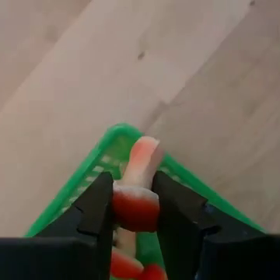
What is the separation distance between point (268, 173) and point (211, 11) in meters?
0.118

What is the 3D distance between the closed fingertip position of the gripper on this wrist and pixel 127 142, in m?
0.023

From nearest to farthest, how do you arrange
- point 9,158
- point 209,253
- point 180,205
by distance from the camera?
1. point 209,253
2. point 180,205
3. point 9,158

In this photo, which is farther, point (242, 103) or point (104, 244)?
point (242, 103)

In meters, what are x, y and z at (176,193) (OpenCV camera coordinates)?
(0.011, 0.017, 0.084)

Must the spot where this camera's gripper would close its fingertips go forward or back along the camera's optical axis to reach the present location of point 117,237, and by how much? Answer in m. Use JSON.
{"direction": "forward", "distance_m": 0.040}

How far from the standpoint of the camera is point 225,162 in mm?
179

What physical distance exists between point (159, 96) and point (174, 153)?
4.1cm

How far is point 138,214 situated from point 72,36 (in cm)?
14.7

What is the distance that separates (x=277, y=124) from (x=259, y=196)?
50mm

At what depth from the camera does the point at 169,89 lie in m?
0.181

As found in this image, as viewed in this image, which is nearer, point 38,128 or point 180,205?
point 180,205

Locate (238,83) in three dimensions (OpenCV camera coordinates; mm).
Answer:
(67, -39, 183)

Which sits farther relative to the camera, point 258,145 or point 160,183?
point 258,145

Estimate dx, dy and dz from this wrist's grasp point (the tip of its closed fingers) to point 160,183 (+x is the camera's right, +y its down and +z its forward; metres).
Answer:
(0.012, -0.005, -0.018)

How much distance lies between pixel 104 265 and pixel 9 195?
0.130 metres

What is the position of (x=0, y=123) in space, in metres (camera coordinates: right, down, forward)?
(-0.103, -0.012, 0.174)

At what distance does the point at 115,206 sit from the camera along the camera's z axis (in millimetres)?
87

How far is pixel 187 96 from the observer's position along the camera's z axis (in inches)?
7.13

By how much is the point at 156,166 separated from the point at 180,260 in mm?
41

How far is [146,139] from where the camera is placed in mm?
106

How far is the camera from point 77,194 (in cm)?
12.4

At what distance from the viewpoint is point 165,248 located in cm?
8.1

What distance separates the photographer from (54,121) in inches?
6.93

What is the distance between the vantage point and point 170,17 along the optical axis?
184mm

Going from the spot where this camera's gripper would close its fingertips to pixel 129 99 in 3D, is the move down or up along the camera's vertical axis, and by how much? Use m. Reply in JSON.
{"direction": "up", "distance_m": 0.049}

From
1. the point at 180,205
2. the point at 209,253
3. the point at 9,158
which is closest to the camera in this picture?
the point at 209,253
